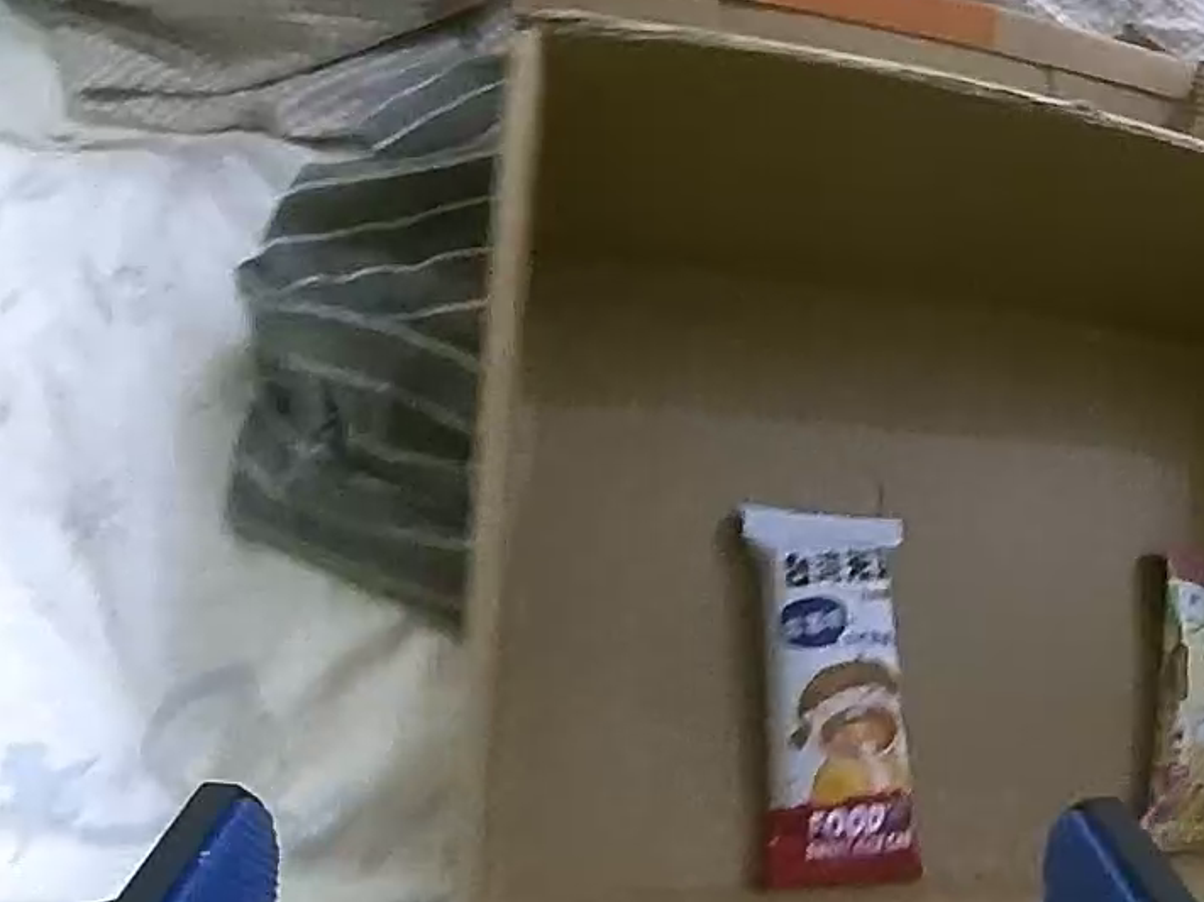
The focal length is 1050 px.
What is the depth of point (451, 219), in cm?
28.7
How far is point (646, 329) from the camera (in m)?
0.289
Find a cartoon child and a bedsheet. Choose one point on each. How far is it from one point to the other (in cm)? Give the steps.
Cartoon child: at (852, 706), depth ≈ 26.5 cm
Bedsheet: at (16, 630), depth ≈ 26.4 cm
Gap across the image ≈ 23.9 cm
Depth gap = 26.5 − 26.4 = 0.1 cm
Total distance = √(gap across the image² + depth gap²) = √(23.9² + 0.1²) = 23.9 cm
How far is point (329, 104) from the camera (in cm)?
38.7
